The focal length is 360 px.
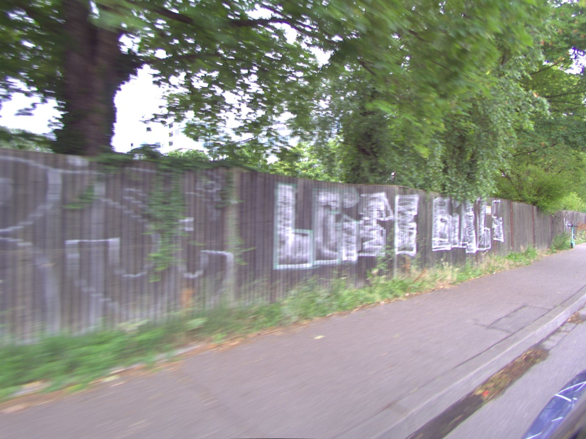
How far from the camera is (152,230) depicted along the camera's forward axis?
3.84 m

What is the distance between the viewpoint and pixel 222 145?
606cm

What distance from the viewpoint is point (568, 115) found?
11351mm

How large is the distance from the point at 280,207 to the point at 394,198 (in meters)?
3.07

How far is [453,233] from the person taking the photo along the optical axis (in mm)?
9360

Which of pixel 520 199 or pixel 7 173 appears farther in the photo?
pixel 520 199

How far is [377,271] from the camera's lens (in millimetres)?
7153

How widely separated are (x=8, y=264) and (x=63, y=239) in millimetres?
494

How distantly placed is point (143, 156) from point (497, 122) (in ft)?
24.7

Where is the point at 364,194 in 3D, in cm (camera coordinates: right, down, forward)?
(134, -45, 686)

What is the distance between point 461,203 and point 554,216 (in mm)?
13081

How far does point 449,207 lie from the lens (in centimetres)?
919

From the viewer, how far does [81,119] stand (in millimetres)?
4647

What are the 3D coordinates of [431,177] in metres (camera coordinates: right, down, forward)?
(3.14, -0.92, 8.44)

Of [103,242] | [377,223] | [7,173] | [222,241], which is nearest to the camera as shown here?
[7,173]

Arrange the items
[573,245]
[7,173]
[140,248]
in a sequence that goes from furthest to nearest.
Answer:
1. [573,245]
2. [140,248]
3. [7,173]

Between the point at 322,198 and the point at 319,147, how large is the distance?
3.08m

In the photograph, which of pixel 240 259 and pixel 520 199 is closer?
pixel 240 259

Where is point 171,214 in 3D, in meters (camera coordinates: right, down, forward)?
(-1.42, -0.05, 4.18)

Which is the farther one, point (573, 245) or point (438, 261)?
point (573, 245)

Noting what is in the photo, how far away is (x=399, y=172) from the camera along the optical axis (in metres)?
7.90

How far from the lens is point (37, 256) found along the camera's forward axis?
11.3ft

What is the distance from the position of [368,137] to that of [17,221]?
7808mm
